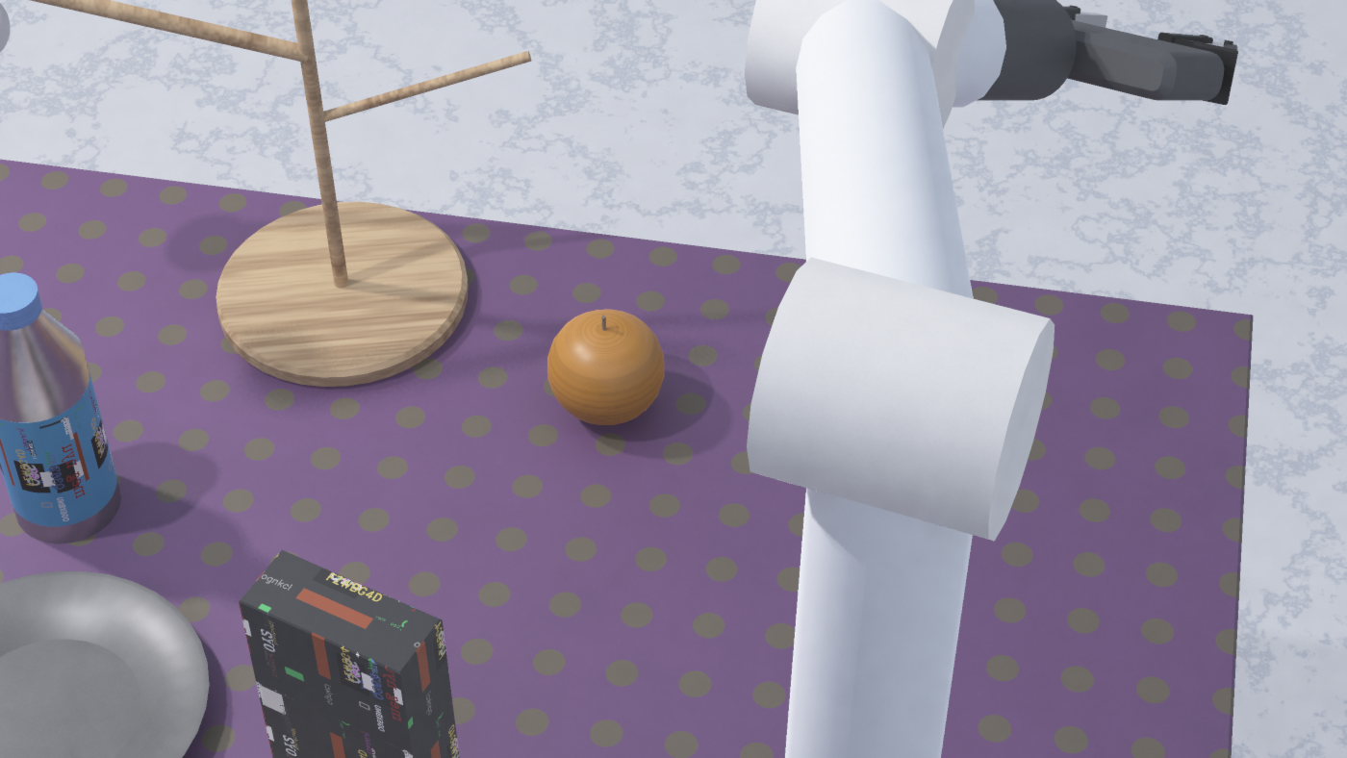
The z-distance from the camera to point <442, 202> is 8.4ft.
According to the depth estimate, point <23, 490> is 4.6ft from the camera.
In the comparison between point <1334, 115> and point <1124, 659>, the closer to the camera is point <1124, 659>.
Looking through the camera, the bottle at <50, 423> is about 4.5ft away.
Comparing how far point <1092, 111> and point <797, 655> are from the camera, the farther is point <1092, 111>.
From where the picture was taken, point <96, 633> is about 4.5ft away.
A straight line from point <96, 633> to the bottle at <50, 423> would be 0.4ft long.
